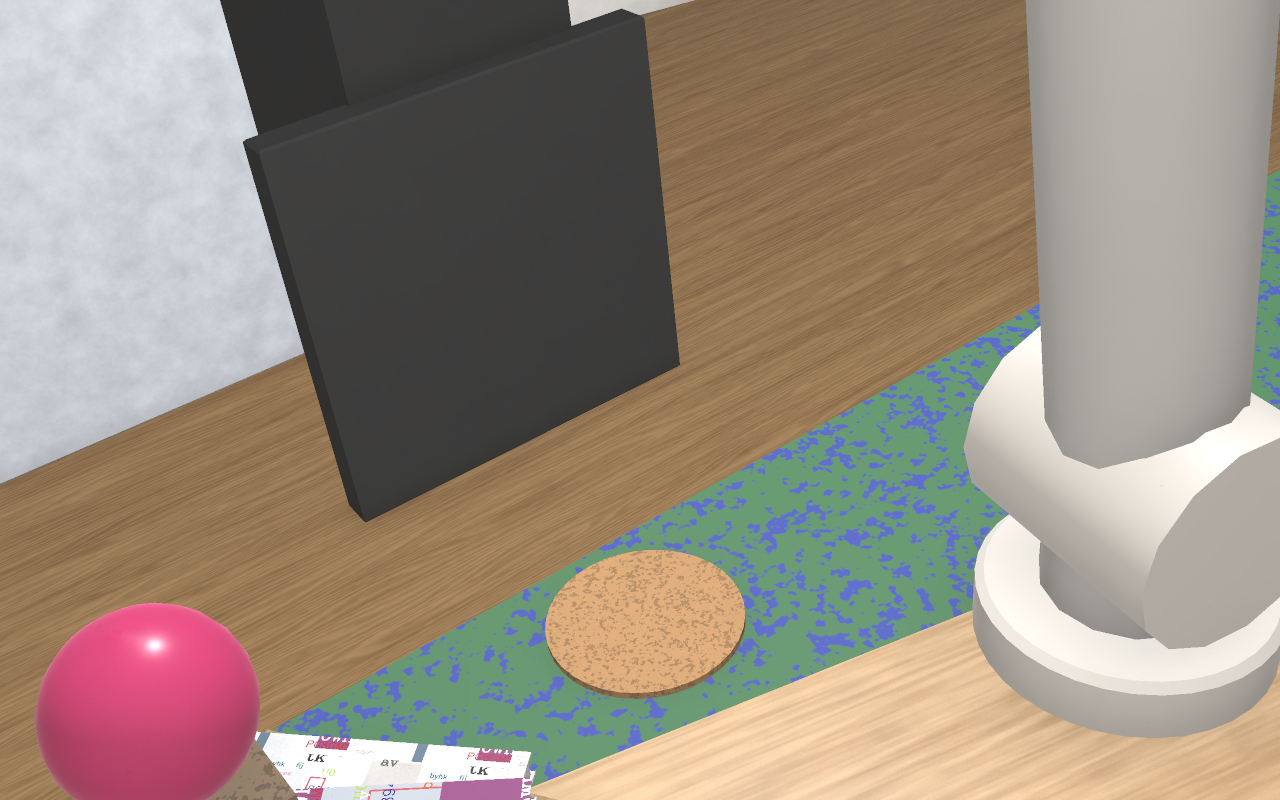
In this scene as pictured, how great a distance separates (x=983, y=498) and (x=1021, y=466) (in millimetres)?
153

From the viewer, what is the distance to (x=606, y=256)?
86.88 inches

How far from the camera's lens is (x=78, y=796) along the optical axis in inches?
15.93

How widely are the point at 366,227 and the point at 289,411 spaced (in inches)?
24.52

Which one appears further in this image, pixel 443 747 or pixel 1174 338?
pixel 443 747

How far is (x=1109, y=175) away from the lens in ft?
1.520

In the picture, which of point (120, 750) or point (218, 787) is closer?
point (120, 750)

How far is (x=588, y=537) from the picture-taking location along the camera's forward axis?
2.065 metres

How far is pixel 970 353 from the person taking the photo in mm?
848

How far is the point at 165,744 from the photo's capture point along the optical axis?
397mm

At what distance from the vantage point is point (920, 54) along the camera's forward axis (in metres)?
3.471

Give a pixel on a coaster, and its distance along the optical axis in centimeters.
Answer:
[645, 624], 67.8 centimeters

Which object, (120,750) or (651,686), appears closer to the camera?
(120,750)

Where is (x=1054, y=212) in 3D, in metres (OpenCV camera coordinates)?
(0.150, -0.068, 0.492)

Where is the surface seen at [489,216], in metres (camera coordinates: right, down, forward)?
(-0.226, -0.276, 2.037)

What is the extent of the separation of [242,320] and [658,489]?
0.873 metres

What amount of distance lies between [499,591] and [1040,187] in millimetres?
1570

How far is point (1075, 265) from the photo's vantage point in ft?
1.632
